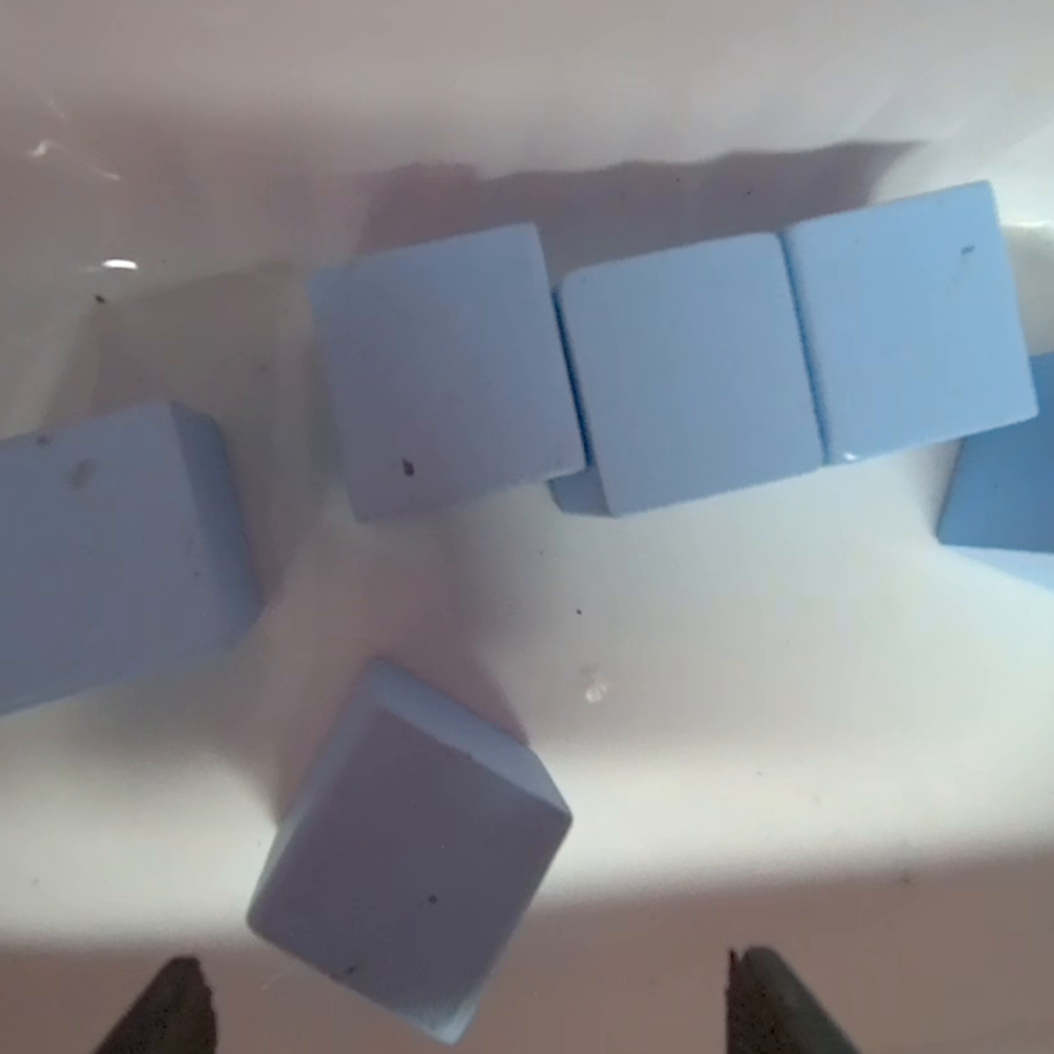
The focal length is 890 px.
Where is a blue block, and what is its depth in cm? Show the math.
Location: (405, 846)
Endpoints: (300, 788), (525, 914)
Apparent size = √((525 − 300)² + (914 − 788)²) = 258 px
Actual size ≈ 3.1 cm
Distance from the camera = focal length × actual size ÷ apparent size = 890 × 3.1 ÷ 258 = 10.7 cm
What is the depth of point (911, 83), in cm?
10.9
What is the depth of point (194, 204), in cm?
12.3
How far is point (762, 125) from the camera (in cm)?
11.6
